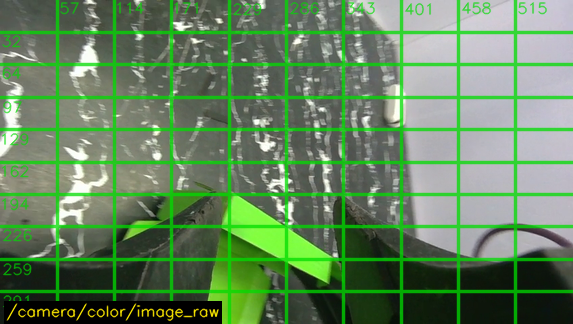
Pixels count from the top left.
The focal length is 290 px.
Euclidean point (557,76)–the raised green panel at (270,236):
748 millimetres
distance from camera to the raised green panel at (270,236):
202 millimetres
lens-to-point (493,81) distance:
678 millimetres
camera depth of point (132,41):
241 millimetres
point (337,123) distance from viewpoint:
491 millimetres
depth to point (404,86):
818 millimetres
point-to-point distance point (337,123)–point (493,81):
464 millimetres
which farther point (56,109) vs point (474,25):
point (474,25)
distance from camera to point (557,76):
604 millimetres
